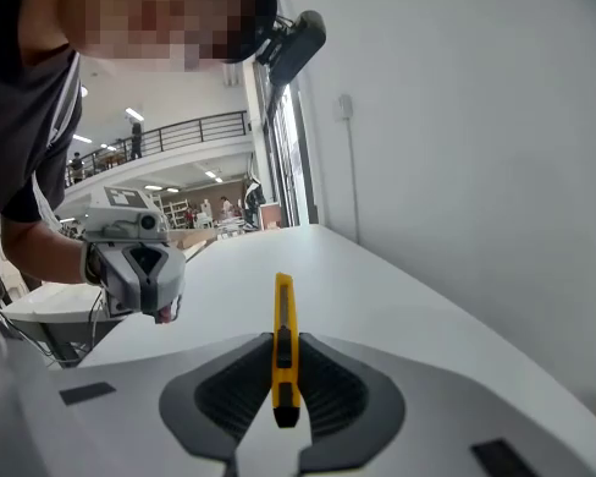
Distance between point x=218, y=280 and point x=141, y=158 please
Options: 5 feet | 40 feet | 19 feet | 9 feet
19 feet
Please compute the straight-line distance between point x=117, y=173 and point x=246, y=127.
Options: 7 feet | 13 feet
13 feet
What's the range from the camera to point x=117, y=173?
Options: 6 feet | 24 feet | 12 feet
12 feet
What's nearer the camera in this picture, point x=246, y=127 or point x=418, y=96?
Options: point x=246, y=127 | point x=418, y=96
point x=418, y=96
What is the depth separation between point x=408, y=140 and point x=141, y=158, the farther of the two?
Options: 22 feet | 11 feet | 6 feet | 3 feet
11 feet
